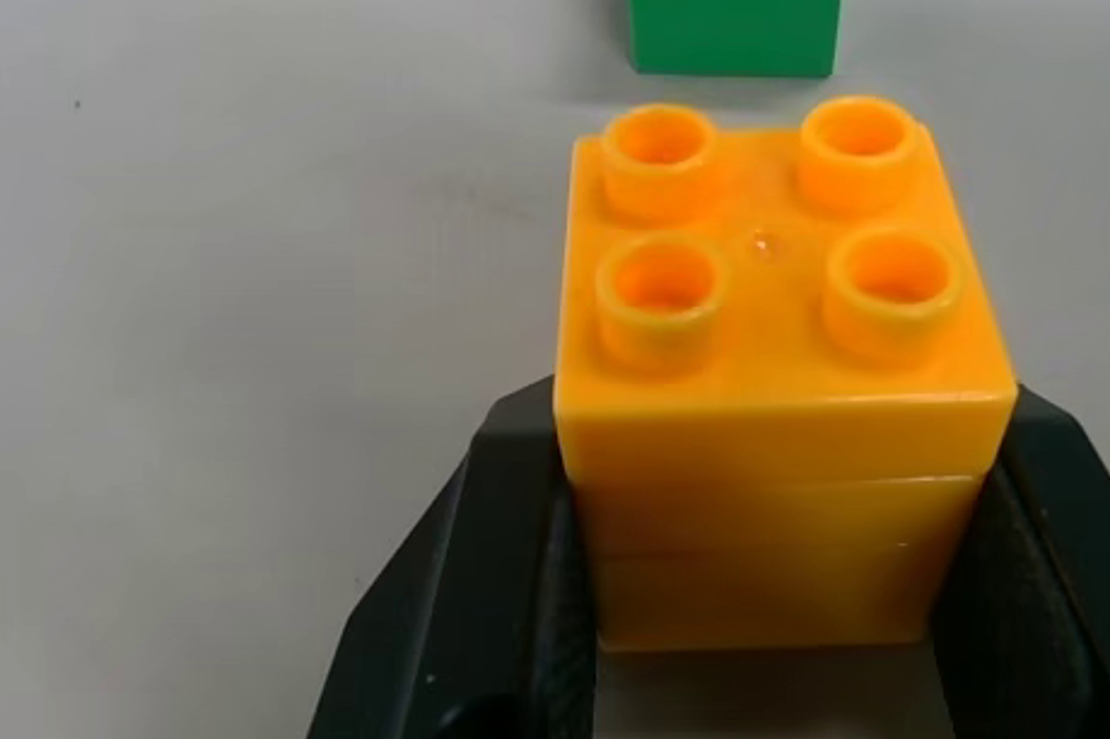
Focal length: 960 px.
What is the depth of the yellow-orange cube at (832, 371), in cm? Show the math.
Physical size ≈ 3.3 cm
Opposite edges: (557, 383), (1012, 364)
Size in pixels = √((1012 - 557)² + (383 - 364)²) = 455 px
Depth = focal length × physical size / size in pixels = 960 × 3.3 / 455 = 7.0 cm
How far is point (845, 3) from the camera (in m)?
0.168
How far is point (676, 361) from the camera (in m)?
0.069
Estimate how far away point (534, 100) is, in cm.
15.3
